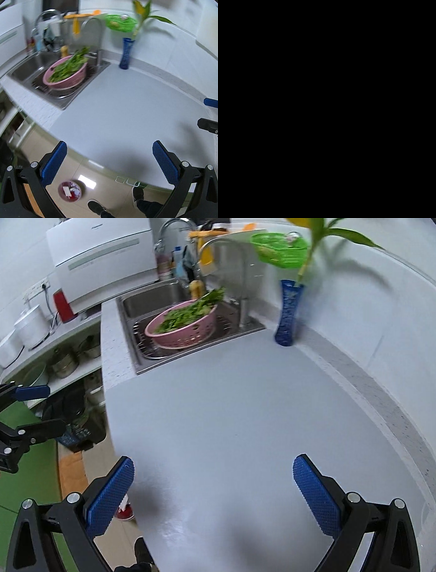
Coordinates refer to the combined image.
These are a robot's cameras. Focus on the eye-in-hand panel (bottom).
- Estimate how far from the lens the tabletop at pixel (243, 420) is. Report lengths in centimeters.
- 36.0 centimeters.
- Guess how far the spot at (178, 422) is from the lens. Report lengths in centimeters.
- 35.9 centimeters.
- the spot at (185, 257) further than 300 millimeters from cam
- Yes.
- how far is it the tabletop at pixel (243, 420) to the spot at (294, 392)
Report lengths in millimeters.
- 135 millimeters.
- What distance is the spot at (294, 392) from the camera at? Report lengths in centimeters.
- 39.8 centimeters.
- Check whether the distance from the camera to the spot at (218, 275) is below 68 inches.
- Yes.
